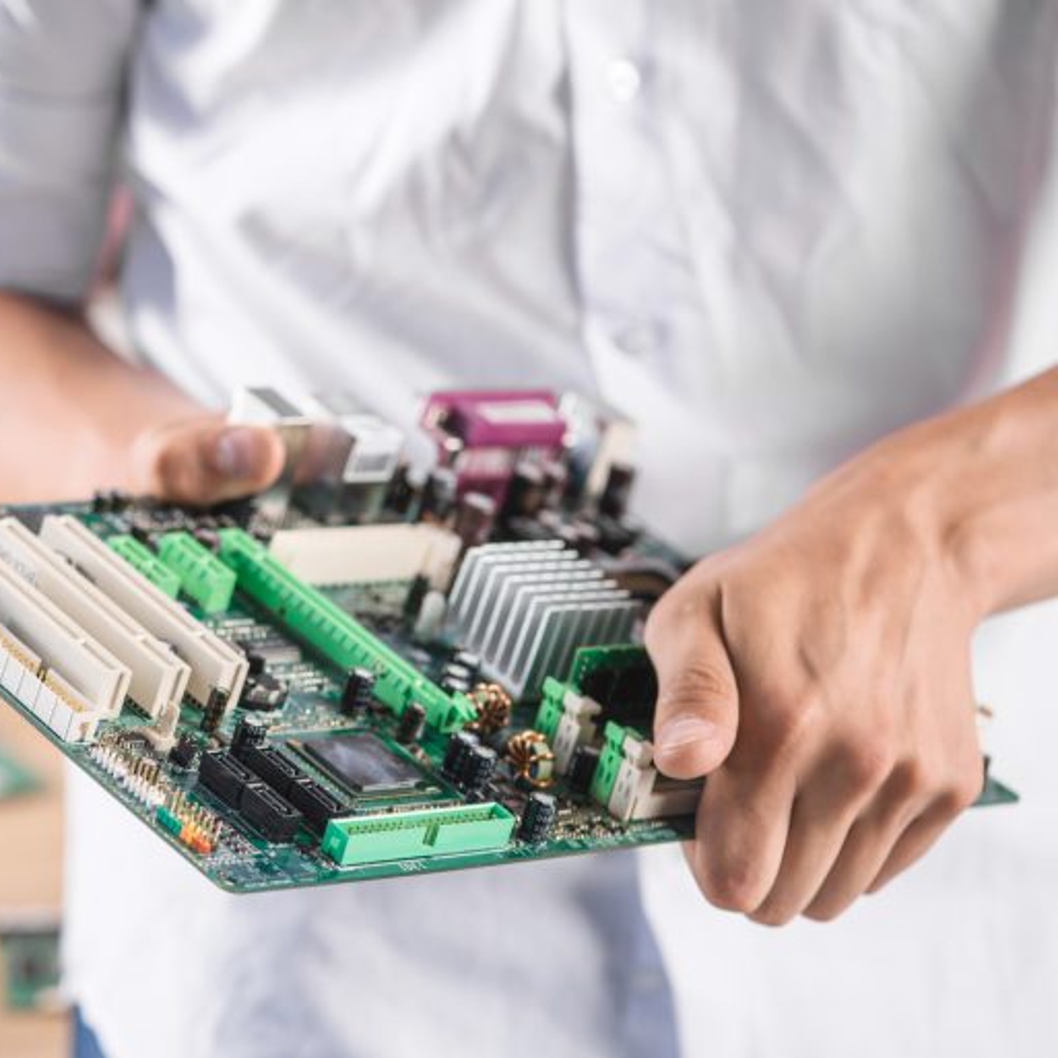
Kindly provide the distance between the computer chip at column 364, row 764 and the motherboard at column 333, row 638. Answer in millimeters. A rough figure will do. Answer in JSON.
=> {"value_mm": 49}
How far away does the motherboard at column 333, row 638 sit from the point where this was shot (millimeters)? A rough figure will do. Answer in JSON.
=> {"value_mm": 854}
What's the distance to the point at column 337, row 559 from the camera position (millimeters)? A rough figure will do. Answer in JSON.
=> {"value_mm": 883}
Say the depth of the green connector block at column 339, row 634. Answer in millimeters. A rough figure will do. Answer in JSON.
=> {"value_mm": 853}
